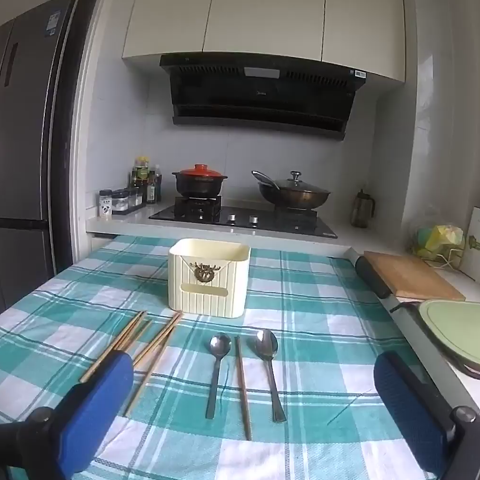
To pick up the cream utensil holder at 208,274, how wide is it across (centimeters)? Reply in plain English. The cream utensil holder at 208,274 measures 15.9cm across.
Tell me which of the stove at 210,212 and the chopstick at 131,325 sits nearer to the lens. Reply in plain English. Between the stove at 210,212 and the chopstick at 131,325, the one that comes first in depth is the chopstick.
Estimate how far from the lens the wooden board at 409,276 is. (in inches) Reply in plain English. Looking through the camera, the wooden board at 409,276 is about 28.1in away.
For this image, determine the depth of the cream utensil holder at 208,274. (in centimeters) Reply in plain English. The range from the camera to the cream utensil holder at 208,274 is 56.4cm.
